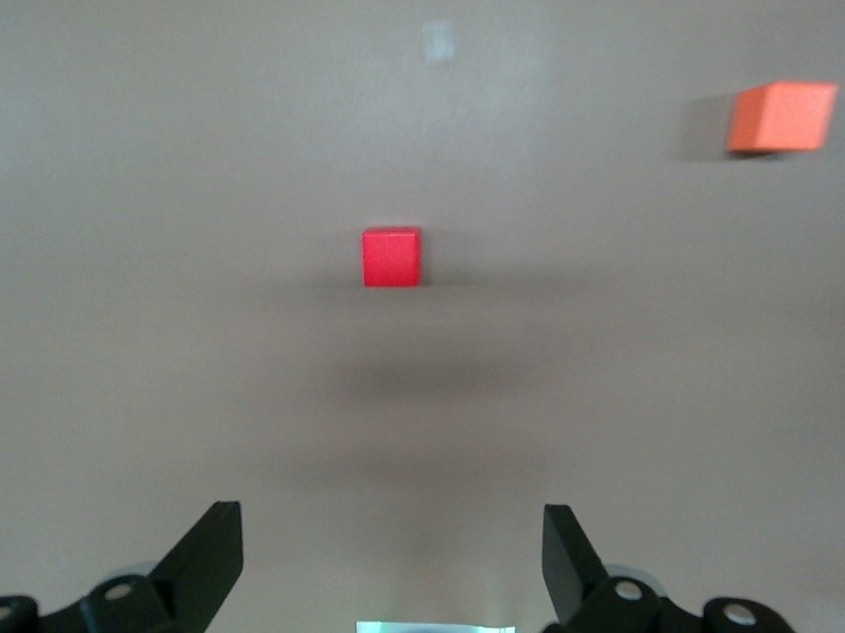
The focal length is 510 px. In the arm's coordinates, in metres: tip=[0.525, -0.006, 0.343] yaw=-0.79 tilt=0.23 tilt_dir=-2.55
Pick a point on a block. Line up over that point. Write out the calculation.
Block: pixel (782, 115)
Going straight down, the gripper lands at: (430, 275)
Offset right in the image ≈ 0.286 m
Offset up in the image ≈ 0.137 m
Image right, in the arm's axes = (cos(yaw), sin(yaw)) = (cos(-0.79), sin(-0.79)) = (0.704, -0.710)
Image up, in the arm's axes = (-sin(yaw), cos(yaw)) = (0.710, 0.704)
Move = offset right × image right + offset up × image up = 0.286 × (0.704, -0.710) + 0.137 × (0.710, 0.704) = (0.299, -0.107) m
Target = tip + move = (0.525, -0.006) + (0.299, -0.107) = (0.824, -0.113) m
Length of the move = √(0.299² + (-0.107)²) = 0.318 m
Lined up before moving (within 0.02 m)? 0.318 ≥ 0.02, so no
